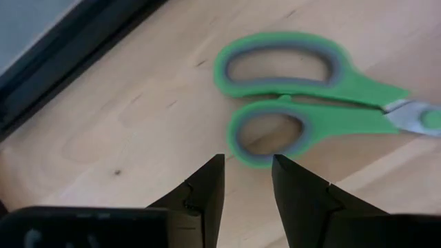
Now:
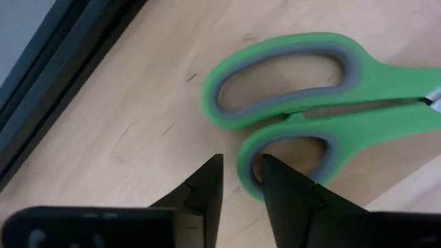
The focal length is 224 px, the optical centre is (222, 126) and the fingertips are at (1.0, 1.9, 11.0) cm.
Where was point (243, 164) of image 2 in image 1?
[235, 133]
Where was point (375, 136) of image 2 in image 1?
[342, 127]
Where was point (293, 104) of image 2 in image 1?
[285, 87]
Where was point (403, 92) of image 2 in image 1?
[370, 99]
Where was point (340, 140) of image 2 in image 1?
[314, 125]
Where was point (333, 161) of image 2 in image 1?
[305, 141]
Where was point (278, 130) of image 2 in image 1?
[268, 105]
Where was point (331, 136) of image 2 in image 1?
[308, 120]
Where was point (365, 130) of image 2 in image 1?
[336, 121]
